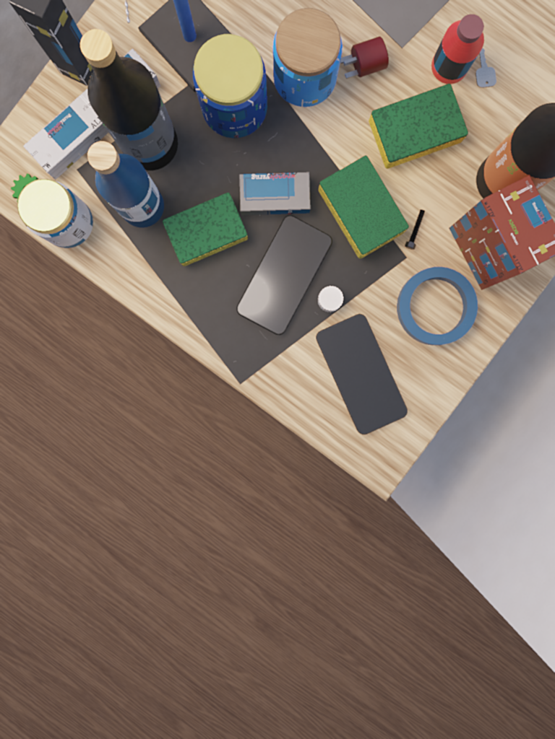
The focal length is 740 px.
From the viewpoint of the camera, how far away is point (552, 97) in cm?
101.4

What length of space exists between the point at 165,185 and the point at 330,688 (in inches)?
45.28

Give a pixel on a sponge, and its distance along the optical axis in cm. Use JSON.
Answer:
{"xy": [205, 229], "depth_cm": 98.2}

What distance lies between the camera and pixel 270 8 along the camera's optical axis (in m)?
1.01

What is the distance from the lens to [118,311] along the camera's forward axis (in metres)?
1.62

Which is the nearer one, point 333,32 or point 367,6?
point 333,32

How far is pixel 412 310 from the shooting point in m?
1.01

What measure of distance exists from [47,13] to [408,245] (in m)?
0.52

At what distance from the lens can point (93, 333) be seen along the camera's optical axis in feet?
5.31

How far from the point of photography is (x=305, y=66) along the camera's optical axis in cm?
90.0

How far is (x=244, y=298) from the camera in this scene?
1003 millimetres

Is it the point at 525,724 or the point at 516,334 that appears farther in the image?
the point at 525,724

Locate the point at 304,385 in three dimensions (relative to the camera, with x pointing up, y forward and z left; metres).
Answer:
(-0.021, 1.011, -0.037)

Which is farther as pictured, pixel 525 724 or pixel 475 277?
pixel 525 724

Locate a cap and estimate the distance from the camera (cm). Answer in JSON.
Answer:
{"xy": [330, 299], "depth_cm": 98.4}

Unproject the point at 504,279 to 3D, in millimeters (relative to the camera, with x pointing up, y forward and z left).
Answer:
(110, 908, -276)

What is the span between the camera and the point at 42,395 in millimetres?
1619

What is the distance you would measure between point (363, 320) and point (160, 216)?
30.9 centimetres

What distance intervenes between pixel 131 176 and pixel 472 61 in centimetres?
46.5
